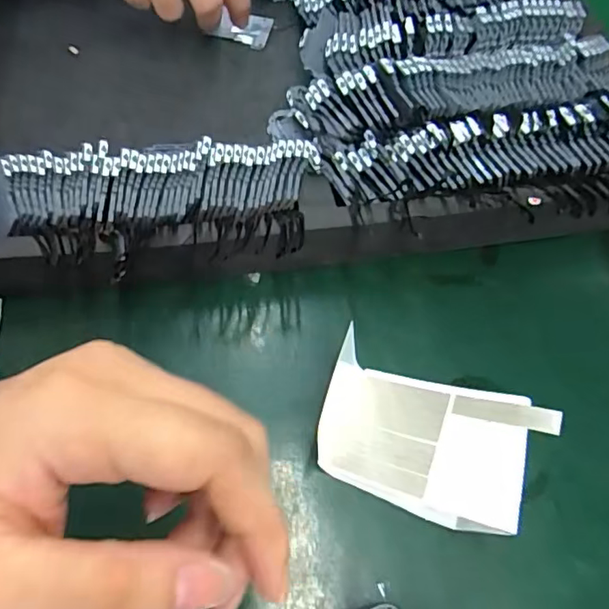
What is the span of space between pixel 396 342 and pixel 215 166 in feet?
0.458

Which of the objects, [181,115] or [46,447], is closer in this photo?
[46,447]

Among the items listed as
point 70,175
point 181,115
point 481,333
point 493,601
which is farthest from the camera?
point 181,115

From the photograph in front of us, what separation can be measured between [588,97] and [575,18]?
0.254 ft

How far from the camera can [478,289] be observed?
328 mm

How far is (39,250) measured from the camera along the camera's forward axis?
10.49 inches

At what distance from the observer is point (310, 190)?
0.302 metres

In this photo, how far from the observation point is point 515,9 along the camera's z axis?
36.9 cm

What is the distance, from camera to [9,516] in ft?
0.450

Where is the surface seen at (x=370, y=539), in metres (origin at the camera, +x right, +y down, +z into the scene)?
(0.029, 0.107, 0.260)

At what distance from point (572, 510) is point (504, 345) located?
0.085m

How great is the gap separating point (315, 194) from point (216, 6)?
0.146 meters

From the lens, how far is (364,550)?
0.845 feet

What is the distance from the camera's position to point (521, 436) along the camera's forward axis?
0.249 meters

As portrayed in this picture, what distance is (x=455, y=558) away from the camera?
0.261 meters

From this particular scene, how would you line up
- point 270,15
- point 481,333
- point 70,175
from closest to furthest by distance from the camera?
point 70,175, point 481,333, point 270,15

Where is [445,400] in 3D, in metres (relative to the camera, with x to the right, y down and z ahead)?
(0.066, 0.045, 0.273)

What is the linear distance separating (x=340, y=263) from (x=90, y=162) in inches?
6.02

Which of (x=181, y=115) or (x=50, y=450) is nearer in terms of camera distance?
(x=50, y=450)

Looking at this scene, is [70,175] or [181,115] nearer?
[70,175]

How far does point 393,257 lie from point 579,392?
0.388ft

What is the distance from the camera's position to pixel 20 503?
0.448 ft

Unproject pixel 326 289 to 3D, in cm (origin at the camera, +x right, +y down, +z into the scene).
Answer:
(1.1, -0.9, 32.1)
